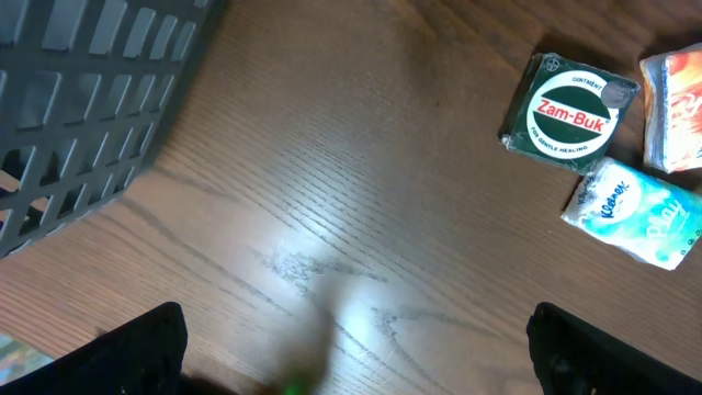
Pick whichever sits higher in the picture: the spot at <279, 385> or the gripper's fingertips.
the gripper's fingertips
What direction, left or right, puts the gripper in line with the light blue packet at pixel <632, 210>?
right
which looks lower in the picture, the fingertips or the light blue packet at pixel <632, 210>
the fingertips
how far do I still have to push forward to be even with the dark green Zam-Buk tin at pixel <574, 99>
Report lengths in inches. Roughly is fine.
6
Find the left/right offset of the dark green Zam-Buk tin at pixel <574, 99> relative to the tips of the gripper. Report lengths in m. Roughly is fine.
right: 0.14
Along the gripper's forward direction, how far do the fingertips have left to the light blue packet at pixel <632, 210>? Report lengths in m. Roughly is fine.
0.14
